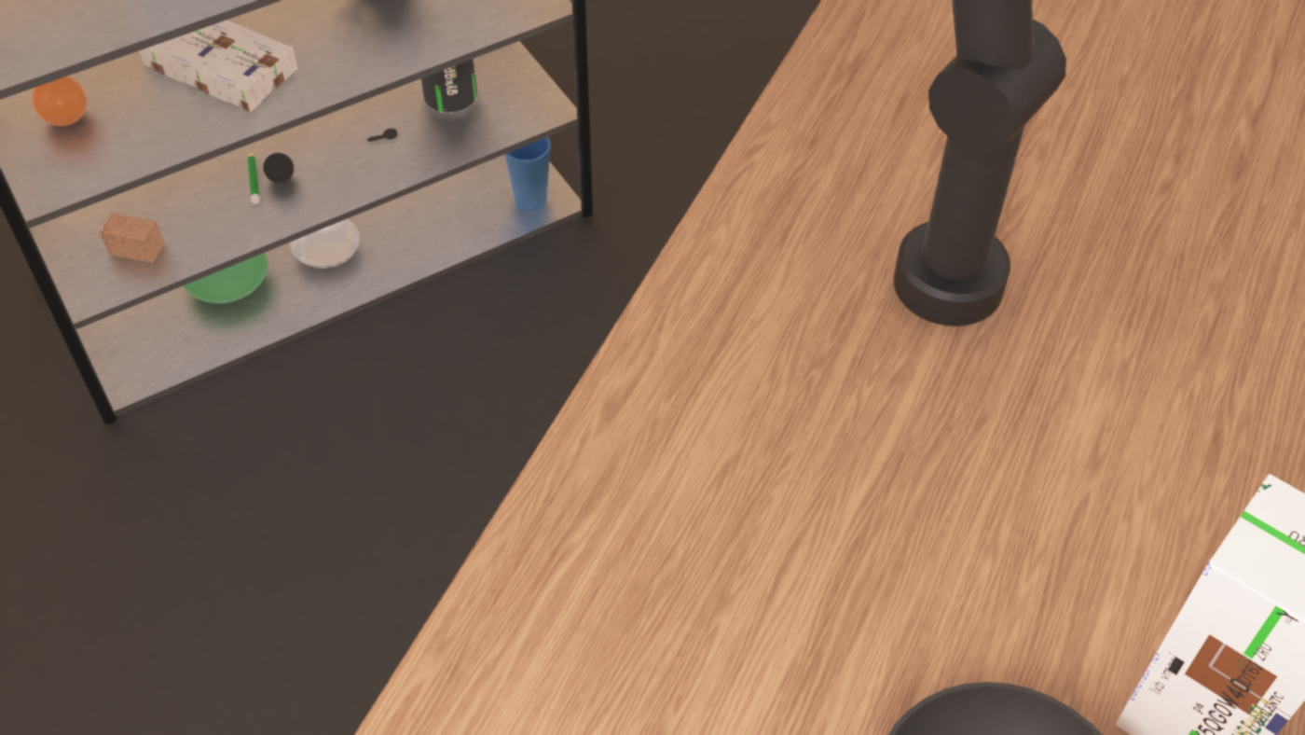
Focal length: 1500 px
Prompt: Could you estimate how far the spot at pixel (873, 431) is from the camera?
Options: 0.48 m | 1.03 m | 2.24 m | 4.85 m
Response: 1.03 m

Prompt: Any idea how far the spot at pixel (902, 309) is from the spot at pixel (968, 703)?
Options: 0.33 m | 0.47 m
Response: 0.33 m

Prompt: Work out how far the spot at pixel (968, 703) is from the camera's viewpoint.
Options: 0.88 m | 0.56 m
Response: 0.88 m

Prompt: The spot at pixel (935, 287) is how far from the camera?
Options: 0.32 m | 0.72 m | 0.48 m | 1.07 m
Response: 1.07 m

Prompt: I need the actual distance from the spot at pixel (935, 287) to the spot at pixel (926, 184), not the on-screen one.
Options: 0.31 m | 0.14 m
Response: 0.14 m

